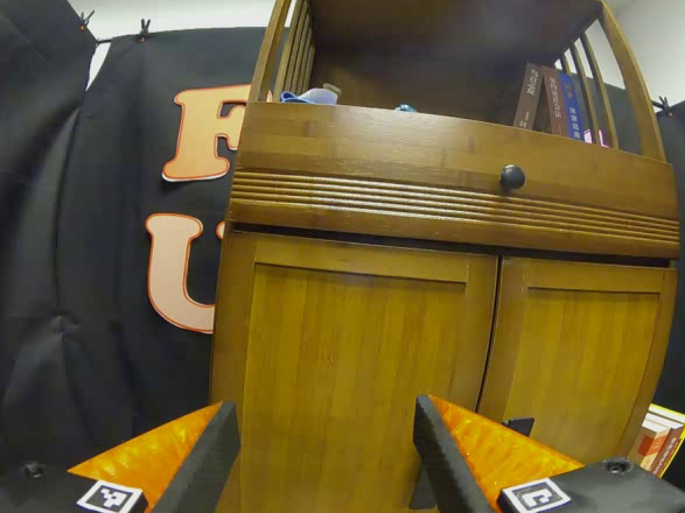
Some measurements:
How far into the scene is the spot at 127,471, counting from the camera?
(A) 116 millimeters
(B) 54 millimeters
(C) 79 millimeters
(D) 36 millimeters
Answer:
C
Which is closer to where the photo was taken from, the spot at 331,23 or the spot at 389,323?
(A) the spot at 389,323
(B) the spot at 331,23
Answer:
A
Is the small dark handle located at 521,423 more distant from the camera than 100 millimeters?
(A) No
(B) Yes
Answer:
B
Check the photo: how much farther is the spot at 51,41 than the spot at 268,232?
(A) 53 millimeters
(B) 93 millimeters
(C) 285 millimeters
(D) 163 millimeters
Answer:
C
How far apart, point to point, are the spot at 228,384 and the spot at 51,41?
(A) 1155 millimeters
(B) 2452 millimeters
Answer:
A
